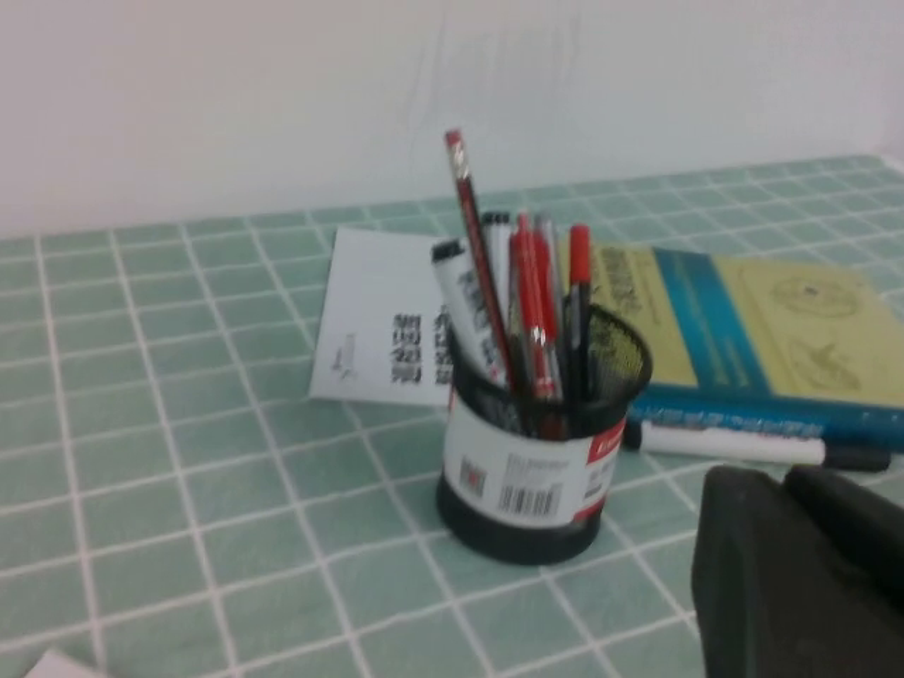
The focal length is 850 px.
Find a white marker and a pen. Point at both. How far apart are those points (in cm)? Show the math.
White marker: at (454, 264), depth ≈ 34.7 cm
Pen: at (579, 346), depth ≈ 37.3 cm
Gap across the image ≈ 6.4 cm
Depth gap = 37.3 − 34.7 = 2.6 cm
Straight-line distance = √(gap across the image² + depth gap²) = √(6.4² + 2.6²) = 6.9 cm
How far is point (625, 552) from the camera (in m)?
0.423
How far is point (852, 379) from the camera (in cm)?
49.6
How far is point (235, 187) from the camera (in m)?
0.636
